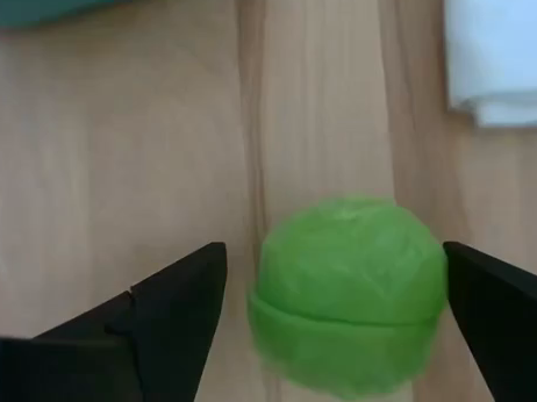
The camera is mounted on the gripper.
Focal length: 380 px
(1) How far must the fingertips go to be at the green fruit at pixel (x=346, y=291)? Tell me briefly.
Solution: The green fruit at pixel (x=346, y=291) is 2.1 cm away.
